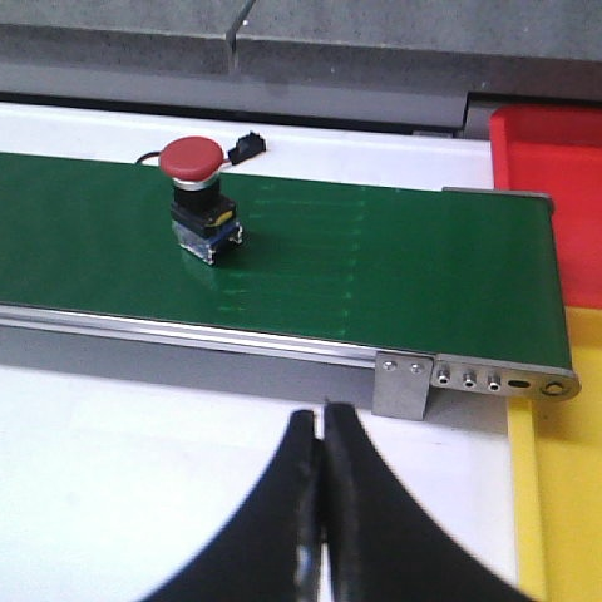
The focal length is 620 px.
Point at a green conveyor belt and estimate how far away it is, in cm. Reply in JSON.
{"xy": [386, 269], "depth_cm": 39.7}
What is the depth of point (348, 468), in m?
0.089
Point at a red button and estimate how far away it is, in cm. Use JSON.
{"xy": [193, 157], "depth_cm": 35.6}
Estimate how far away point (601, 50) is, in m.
0.533
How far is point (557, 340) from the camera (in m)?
0.354
